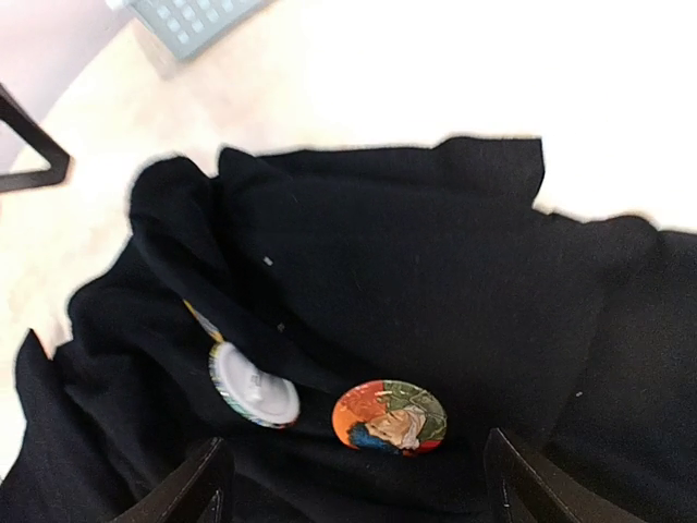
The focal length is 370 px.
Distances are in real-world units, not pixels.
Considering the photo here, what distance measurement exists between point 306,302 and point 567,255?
0.12 metres

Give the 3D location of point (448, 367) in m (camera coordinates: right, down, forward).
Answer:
(0.038, 0.042, 0.139)

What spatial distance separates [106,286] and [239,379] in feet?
0.42

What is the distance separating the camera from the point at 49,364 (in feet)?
0.62

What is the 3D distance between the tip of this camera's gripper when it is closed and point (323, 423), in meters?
0.06

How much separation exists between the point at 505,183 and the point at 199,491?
16.6 cm

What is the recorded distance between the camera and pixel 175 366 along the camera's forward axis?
0.546 ft

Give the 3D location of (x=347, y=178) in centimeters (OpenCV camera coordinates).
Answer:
(-0.1, -4.1, 18.3)

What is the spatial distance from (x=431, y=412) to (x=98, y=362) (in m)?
0.17

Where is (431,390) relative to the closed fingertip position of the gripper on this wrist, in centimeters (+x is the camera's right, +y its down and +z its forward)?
(3.1, -0.1, 4.6)

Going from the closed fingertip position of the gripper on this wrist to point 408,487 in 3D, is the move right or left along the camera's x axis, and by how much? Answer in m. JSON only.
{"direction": "right", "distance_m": 0.022}

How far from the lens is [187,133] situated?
23.5 cm

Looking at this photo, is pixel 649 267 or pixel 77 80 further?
pixel 77 80

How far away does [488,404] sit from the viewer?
13.2 cm

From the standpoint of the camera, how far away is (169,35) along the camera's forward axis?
0.23 metres

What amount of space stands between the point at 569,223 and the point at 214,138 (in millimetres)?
213

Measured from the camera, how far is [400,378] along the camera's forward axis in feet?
0.47

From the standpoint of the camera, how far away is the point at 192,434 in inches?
6.14

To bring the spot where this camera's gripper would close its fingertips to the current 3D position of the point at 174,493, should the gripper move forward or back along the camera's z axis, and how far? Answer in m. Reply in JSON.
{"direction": "back", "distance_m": 0.028}

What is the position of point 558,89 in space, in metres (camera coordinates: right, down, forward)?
(0.118, -0.097, 0.174)

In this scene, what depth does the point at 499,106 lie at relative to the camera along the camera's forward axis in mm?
180

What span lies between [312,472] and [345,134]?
0.17 m

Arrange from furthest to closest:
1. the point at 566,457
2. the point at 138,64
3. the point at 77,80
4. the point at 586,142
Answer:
the point at 77,80 > the point at 138,64 > the point at 586,142 > the point at 566,457

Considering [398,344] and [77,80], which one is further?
[77,80]

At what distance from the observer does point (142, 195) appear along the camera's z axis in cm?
14.1

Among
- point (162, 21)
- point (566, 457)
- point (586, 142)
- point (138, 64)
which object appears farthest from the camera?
point (138, 64)

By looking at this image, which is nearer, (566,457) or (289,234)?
(566,457)
